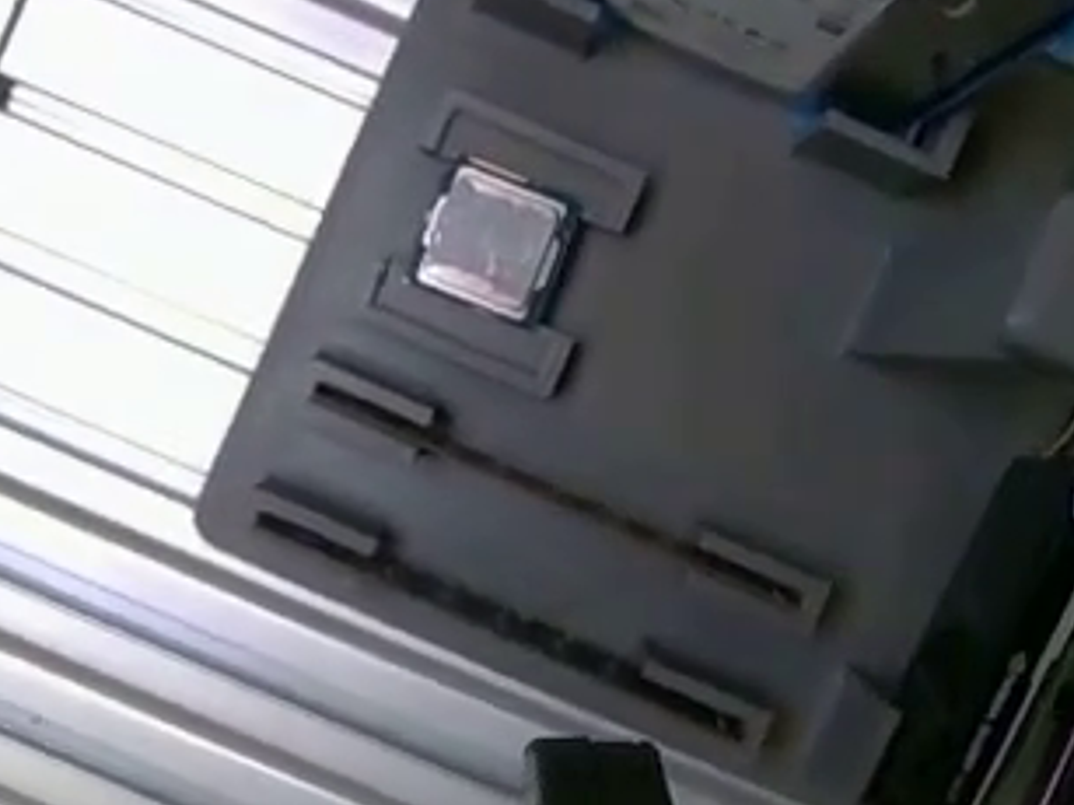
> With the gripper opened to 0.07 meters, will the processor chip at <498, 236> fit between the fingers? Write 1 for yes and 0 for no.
1
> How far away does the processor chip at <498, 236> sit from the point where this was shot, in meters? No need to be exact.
0.36 meters
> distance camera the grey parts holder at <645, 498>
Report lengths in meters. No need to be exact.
0.37 meters
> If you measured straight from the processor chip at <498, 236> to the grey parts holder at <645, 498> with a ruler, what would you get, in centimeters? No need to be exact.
8 centimeters
